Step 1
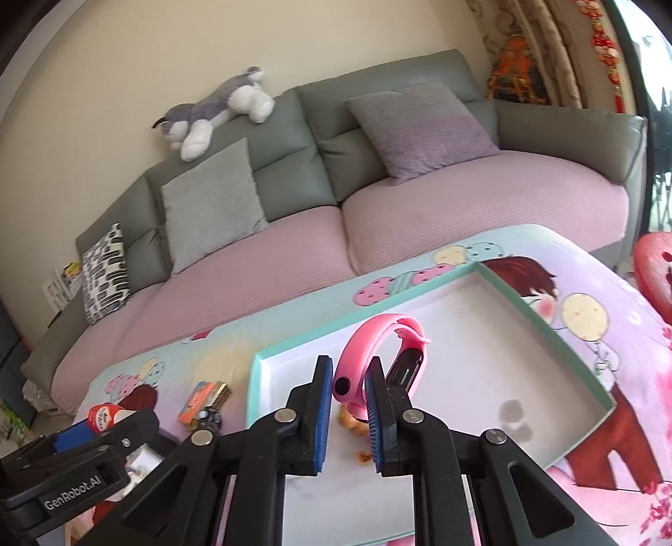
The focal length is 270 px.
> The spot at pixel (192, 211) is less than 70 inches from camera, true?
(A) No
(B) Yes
B
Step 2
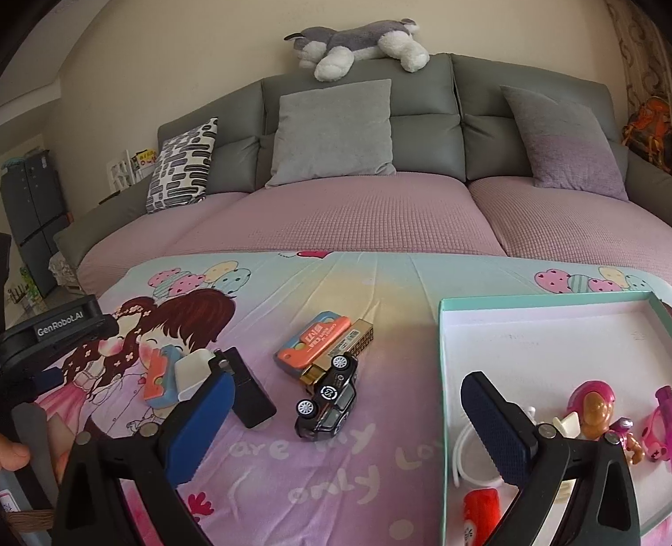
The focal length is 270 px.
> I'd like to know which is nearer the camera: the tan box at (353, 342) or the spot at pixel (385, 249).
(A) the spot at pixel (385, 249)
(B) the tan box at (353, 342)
B
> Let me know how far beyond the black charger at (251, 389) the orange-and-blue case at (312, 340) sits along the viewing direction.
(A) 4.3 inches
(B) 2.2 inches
B
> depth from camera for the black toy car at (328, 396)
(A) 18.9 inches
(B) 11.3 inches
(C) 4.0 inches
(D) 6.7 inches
D
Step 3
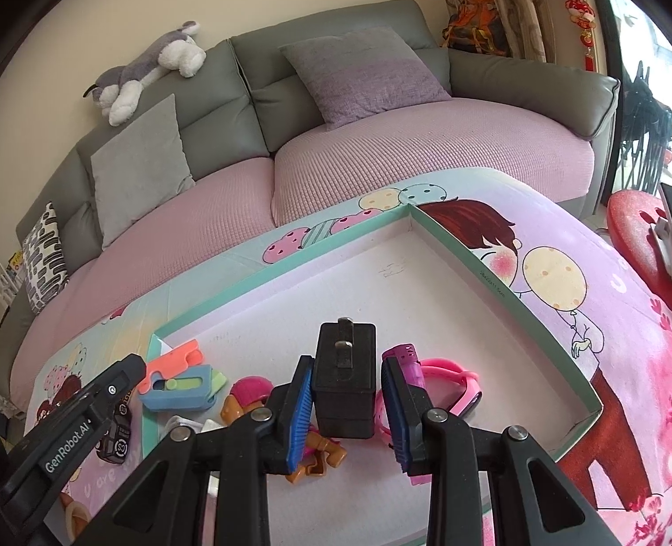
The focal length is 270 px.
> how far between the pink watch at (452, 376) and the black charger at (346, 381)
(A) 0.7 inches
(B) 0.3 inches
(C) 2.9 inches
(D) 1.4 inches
C
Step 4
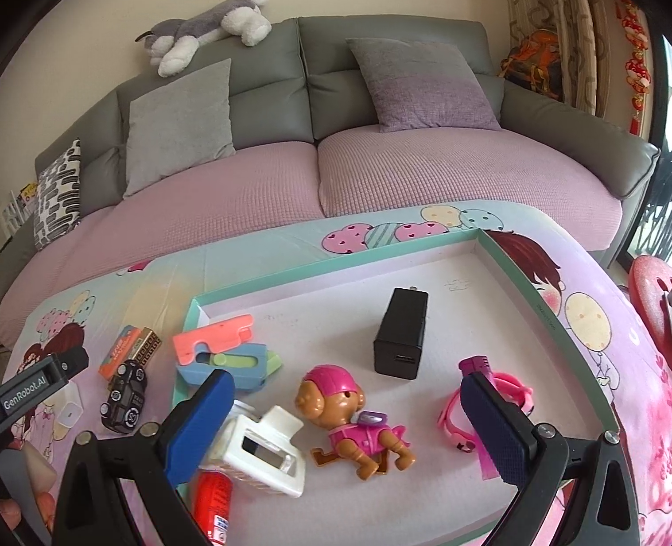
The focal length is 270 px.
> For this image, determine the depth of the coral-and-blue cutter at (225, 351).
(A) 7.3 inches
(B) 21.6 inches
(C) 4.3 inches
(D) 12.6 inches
A
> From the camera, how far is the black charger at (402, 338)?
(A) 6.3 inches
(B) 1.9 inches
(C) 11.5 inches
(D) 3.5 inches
A
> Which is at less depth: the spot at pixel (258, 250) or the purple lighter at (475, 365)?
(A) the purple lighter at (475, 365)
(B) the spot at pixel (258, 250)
A
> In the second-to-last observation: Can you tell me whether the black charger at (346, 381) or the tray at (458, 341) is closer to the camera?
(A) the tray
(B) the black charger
B
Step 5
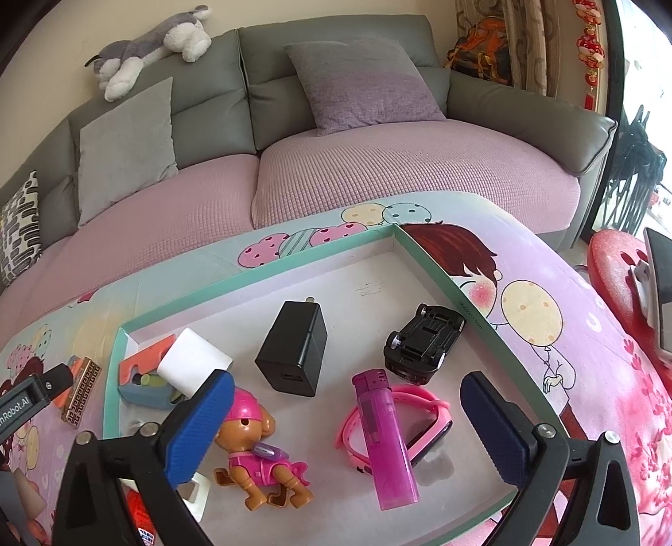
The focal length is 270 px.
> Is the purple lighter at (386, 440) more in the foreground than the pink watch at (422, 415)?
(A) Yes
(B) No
A
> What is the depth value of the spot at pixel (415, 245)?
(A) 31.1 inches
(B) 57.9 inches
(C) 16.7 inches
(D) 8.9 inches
D
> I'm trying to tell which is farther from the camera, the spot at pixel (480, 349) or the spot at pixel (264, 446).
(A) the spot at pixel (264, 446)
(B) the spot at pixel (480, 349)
B
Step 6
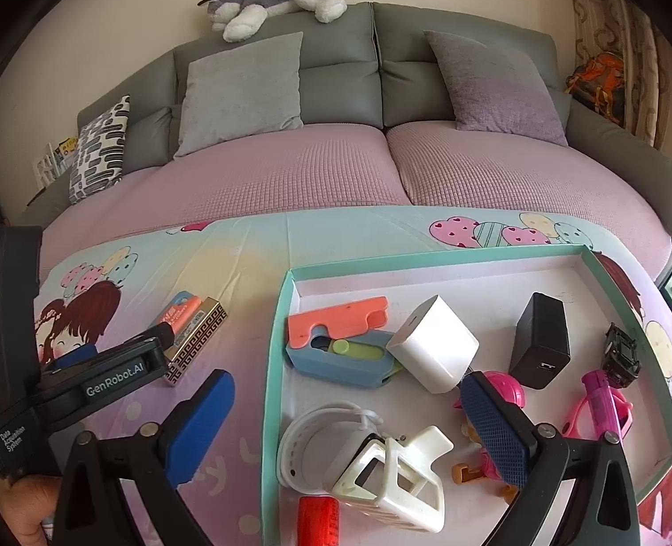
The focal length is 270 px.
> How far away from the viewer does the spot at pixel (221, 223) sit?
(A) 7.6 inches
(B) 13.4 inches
B
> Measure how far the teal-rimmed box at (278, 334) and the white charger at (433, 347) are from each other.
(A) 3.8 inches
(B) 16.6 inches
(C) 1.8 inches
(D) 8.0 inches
A
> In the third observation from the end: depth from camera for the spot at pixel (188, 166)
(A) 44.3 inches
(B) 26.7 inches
B
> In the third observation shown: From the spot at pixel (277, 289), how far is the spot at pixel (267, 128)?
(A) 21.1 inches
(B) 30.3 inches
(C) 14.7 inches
B
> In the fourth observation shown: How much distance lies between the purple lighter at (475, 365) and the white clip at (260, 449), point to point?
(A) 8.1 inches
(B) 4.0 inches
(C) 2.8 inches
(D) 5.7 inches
D
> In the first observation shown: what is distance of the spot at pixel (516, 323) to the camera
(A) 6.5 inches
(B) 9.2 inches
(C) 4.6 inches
B
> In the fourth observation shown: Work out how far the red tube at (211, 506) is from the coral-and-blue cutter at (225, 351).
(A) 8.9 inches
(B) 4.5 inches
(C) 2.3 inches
B
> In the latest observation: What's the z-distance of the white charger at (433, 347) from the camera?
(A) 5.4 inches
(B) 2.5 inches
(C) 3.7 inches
A
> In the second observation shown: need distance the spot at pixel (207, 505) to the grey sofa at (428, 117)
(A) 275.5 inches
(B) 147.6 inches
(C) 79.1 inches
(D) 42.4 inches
D
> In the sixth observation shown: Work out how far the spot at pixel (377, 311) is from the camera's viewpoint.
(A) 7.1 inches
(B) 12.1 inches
A
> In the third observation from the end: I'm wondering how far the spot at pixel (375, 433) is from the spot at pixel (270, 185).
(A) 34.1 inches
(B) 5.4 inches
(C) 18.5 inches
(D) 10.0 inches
C
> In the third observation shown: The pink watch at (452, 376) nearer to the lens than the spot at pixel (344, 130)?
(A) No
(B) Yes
B
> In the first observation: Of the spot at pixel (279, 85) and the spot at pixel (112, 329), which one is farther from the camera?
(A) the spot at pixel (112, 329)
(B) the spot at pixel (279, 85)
B
